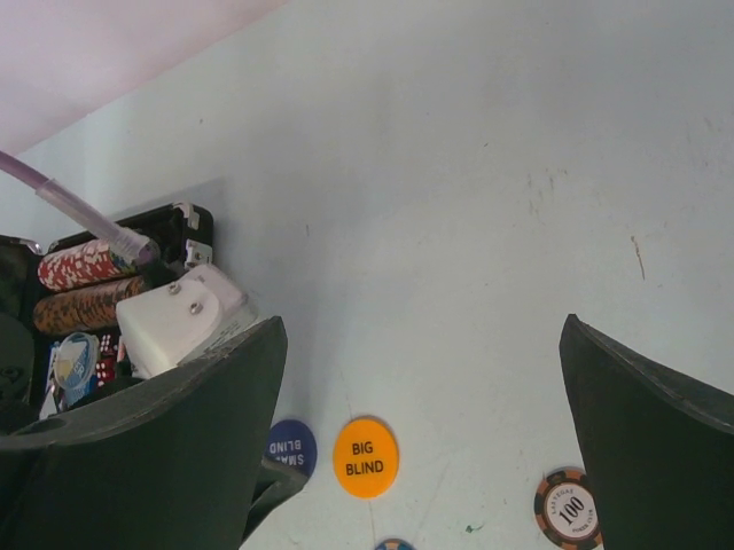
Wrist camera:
[request] Should the TCP slide left or right to align with the orange button?
[reply] left
